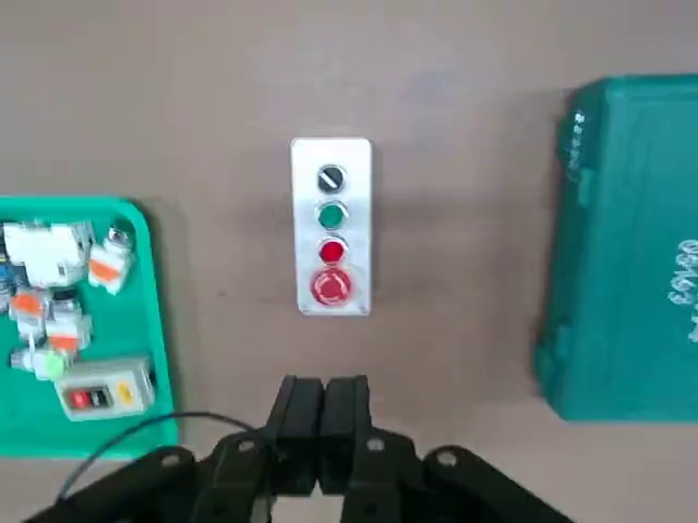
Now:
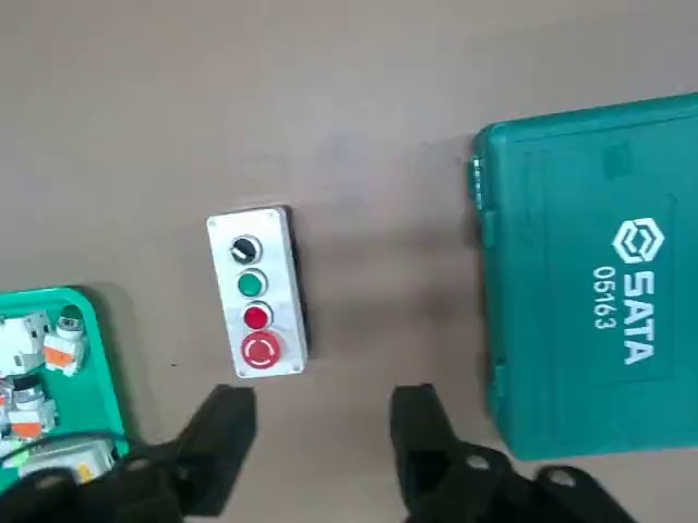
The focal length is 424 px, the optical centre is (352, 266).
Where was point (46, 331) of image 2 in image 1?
[91, 244]
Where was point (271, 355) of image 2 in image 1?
[341, 293]
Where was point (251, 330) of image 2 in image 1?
[325, 265]
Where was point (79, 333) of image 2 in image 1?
[127, 250]
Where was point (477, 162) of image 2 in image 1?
[581, 118]
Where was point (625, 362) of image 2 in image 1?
[689, 338]
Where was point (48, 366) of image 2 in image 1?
[91, 281]
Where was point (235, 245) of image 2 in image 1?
[323, 173]
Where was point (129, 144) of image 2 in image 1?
[204, 50]
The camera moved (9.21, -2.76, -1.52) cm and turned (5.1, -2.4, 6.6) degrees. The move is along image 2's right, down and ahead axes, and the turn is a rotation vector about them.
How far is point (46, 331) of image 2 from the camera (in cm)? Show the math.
Same point in image 1: (91, 244)
Lens distortion: small
With the camera's turn undone = (91, 244) rotated by (-5.1, 2.4, -6.6) degrees = (116, 310)
Parallax in x = 116 - 46 = 70 px
Pixels from centre = 116 - 352 = -236 px
Depth = (focal length * move right - pixels from centre * move ahead) / parallax = (424 * 9.21 - (-236) * (-1.52)) / 70 = (3905.04 - 358.72) / 70 = 3546.32 / 70 = 50.7 cm
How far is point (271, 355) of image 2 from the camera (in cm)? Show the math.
Same point in image 1: (341, 293)
Lens distortion: small
With the camera's turn undone = (341, 293) rotated by (-5.1, 2.4, -6.6) degrees = (364, 331)
Parallax in x = 364 - 271 = 93 px
Pixels from centre = 364 - 352 = 12 px
Depth = (focal length * move right - pixels from centre * move ahead) / parallax = (424 * 9.21 - 12 * (-1.52)) / 93 = (3905.04 - (-18.24)) / 93 = 3923.28 / 93 = 42.2 cm
